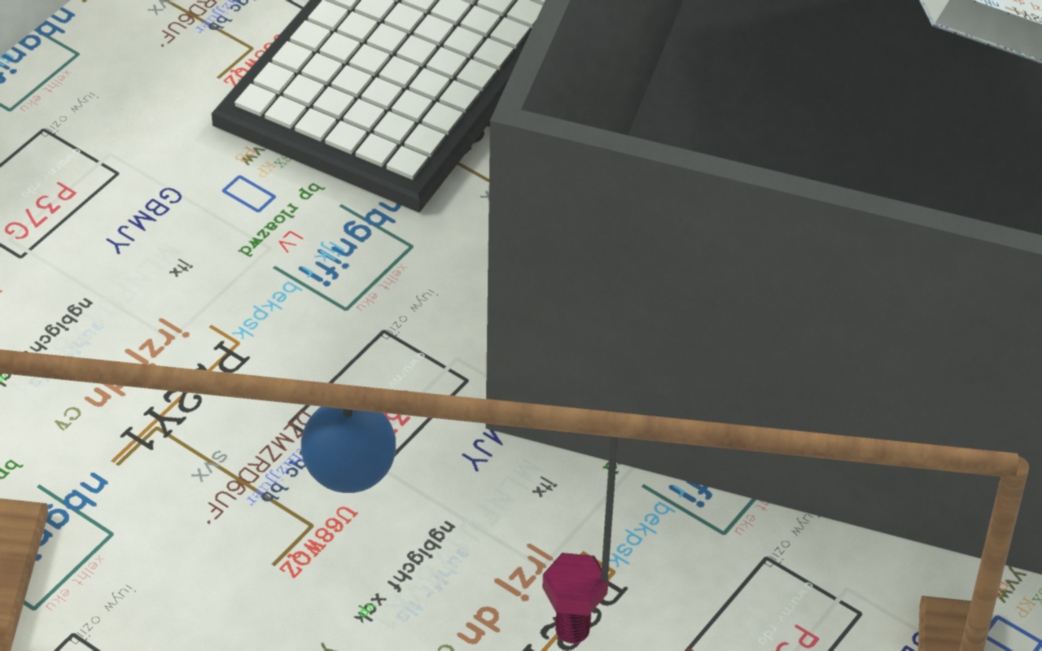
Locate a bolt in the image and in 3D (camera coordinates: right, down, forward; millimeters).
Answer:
(574, 594), at (23, 116, 1264)

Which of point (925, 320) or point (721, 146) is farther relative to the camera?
point (721, 146)

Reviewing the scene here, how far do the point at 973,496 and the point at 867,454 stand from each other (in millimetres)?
220

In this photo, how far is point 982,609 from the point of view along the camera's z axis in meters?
1.247

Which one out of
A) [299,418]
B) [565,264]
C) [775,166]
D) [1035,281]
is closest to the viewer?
[1035,281]

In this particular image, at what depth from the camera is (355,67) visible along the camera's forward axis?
1605 millimetres

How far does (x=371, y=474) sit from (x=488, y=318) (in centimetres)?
20.7

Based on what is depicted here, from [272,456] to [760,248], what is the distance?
0.291 m

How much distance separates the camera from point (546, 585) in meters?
1.273

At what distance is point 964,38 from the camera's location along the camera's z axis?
1.644 metres

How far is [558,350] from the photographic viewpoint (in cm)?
139.7

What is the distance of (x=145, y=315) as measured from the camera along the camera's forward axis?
4.940 feet

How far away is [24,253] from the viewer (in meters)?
1.532

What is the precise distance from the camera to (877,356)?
4.361ft

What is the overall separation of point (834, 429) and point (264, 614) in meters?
0.284

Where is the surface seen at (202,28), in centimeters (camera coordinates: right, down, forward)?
(-17.9, -16.7, 164.3)

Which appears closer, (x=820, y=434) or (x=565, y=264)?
(x=820, y=434)

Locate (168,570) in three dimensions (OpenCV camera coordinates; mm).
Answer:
(-169, 117, 1402)
